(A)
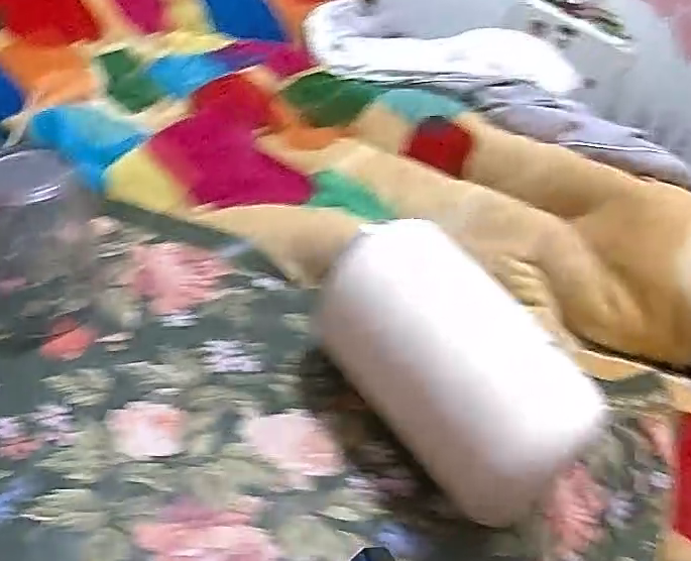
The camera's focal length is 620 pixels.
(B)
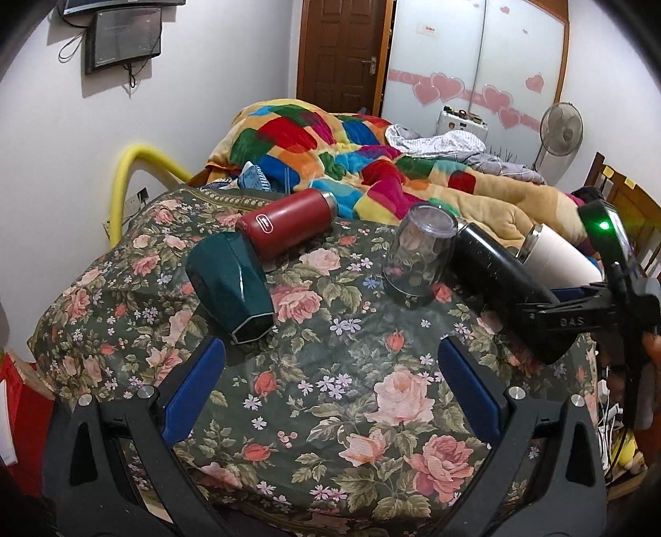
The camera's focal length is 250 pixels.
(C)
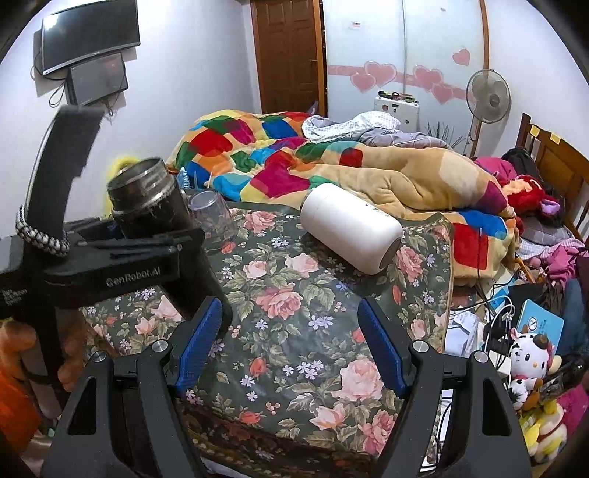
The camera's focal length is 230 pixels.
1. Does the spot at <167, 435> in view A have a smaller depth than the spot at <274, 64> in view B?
yes
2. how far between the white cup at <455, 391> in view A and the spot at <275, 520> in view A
about 95 millimeters
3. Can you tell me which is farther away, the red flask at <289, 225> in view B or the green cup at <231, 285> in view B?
the red flask
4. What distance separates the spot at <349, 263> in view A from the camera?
about 285 millimeters
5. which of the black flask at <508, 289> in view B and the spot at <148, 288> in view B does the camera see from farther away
the spot at <148, 288> in view B
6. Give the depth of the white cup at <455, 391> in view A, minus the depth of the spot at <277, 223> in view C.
-139 millimeters
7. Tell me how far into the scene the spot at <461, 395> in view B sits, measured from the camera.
about 82 millimeters
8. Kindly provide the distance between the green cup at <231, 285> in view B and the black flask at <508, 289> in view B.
about 266 millimeters
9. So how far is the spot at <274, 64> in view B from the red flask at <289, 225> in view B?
about 2456 millimeters
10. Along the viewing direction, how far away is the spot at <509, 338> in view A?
about 257 millimeters
